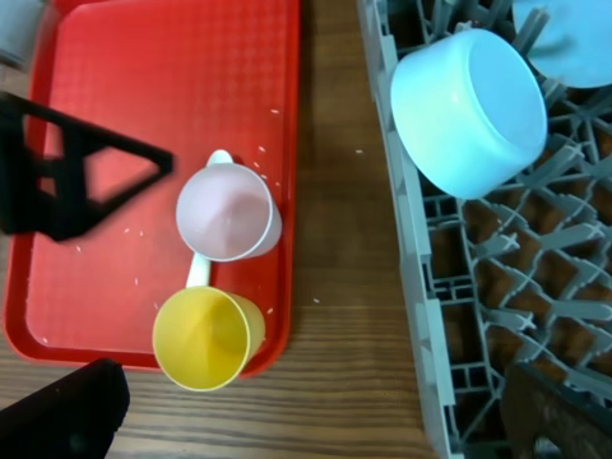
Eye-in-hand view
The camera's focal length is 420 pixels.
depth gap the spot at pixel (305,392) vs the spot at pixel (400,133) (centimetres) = 10
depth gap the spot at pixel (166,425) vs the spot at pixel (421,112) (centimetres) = 13
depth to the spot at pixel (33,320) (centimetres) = 43
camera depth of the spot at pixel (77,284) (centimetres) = 42
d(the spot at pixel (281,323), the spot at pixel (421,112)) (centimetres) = 22
